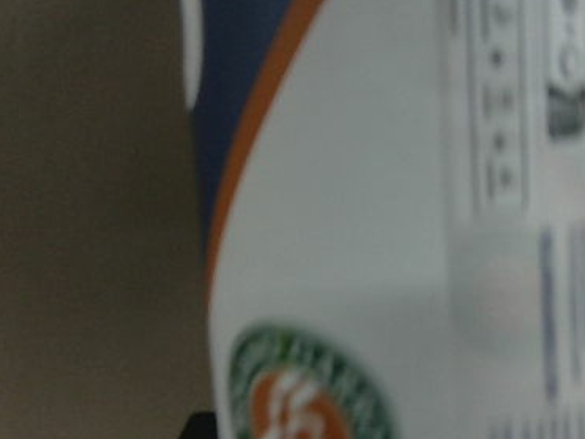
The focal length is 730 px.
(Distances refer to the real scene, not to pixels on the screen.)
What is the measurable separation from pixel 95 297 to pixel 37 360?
0.02m

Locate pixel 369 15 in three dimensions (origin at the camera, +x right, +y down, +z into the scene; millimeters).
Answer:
(9, -25, 87)

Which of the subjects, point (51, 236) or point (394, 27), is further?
point (51, 236)

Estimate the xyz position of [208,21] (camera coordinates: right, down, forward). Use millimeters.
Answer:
(-11, -26, 97)

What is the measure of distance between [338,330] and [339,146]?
2.4 cm

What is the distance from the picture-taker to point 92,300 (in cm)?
16.0

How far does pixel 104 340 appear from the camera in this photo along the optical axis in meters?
0.16

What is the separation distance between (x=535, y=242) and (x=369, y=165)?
0.078 ft

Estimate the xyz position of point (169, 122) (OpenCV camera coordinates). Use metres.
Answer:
(-0.026, -0.021, 0.157)

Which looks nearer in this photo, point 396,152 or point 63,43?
point 396,152

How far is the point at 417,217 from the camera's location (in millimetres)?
91

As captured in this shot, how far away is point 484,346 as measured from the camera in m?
0.09

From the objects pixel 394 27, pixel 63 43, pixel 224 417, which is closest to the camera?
pixel 394 27

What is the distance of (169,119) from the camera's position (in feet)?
0.52

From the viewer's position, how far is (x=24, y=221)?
15.7cm

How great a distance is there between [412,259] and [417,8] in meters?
0.03

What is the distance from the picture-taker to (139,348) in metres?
0.16

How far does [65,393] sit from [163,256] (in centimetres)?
3.5

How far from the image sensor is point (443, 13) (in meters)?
0.09

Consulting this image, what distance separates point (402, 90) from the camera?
88mm

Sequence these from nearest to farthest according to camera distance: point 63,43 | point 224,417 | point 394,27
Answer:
point 394,27 → point 224,417 → point 63,43

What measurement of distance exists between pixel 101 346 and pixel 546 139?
10.8 centimetres
